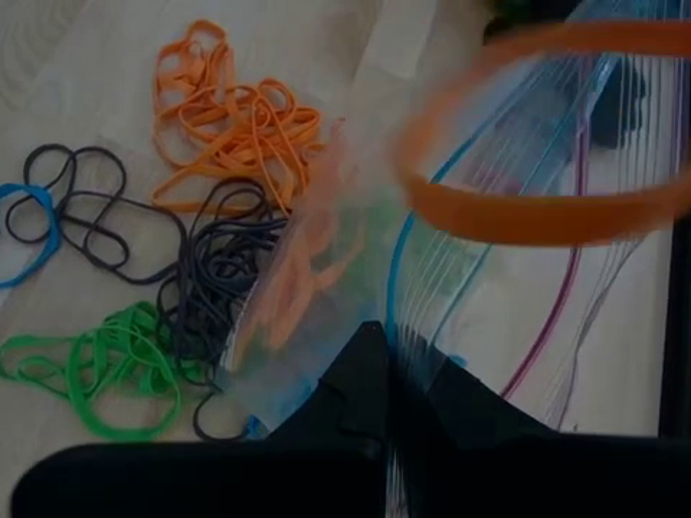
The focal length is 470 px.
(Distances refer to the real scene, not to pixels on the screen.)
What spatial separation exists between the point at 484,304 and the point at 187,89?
25.3cm

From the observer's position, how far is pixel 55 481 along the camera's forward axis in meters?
0.035

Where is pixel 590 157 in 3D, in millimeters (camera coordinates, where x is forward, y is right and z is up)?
(425, 223, 92)

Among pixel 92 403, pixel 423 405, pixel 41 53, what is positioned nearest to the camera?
pixel 423 405

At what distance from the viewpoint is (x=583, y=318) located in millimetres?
387

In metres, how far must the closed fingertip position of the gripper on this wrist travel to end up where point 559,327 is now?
0.312

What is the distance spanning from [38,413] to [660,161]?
55.5 cm

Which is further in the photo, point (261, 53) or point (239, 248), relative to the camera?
point (261, 53)

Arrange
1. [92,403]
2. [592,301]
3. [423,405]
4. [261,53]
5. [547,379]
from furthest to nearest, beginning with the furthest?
[592,301]
[547,379]
[261,53]
[92,403]
[423,405]

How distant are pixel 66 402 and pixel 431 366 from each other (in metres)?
0.225

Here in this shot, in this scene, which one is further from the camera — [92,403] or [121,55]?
[121,55]

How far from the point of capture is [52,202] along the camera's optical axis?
0.244 m

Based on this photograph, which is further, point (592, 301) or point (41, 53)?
point (592, 301)

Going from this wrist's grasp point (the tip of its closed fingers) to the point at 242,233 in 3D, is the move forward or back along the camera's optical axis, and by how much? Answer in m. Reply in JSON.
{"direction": "forward", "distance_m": 0.173}

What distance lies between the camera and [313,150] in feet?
1.040

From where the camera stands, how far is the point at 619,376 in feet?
1.276

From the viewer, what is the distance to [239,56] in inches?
12.31

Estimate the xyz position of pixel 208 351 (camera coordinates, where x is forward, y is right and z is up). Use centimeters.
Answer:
(25.6, -7.6, -5.1)

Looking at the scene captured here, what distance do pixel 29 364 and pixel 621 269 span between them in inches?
17.61

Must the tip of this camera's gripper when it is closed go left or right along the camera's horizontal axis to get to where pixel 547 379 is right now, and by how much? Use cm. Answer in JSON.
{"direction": "right", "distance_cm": 14.6}

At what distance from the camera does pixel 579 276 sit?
0.395m

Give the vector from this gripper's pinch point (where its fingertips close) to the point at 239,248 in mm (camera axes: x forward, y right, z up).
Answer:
(171, -73, 25)

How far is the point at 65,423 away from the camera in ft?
0.754

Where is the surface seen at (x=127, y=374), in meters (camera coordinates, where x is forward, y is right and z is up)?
(0.242, -0.114, -0.061)

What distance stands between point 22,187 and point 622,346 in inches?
17.67

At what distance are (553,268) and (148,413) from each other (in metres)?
0.317

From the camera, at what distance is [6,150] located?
246mm
